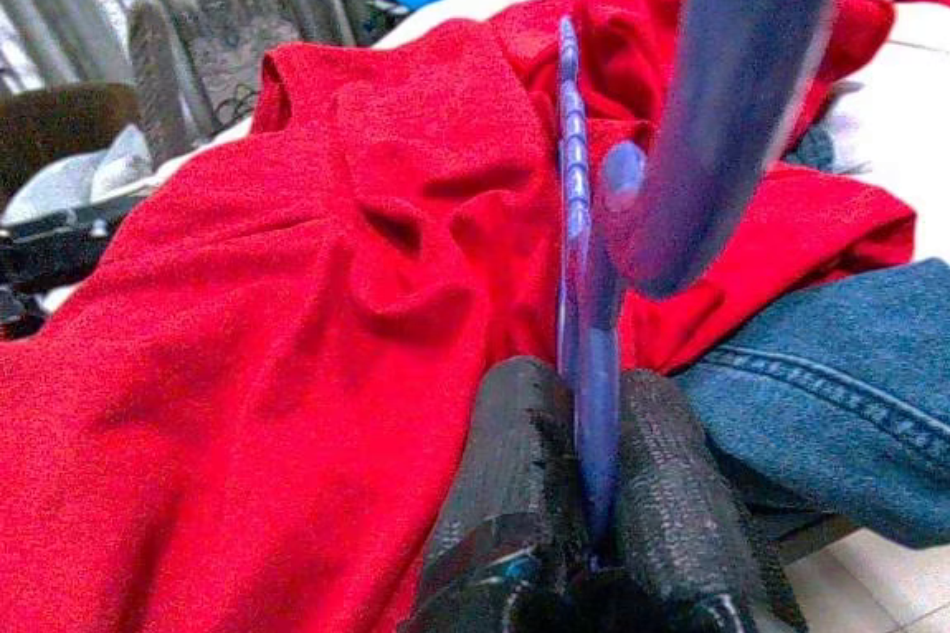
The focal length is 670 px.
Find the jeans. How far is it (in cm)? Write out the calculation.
Pixel: (859, 407)
Opposite edges: (842, 281), (915, 547)
Size in pixels = sqrt((915 - 842)^2 + (547 - 281)^2) = 276 px
Actual size ≈ 7.3 cm
Depth = focal length * actual size / size in pixels = 670 * 7.3 / 276 = 17.7 cm
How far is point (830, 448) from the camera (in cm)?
16.7
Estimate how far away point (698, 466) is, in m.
0.067
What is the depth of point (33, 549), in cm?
14.7
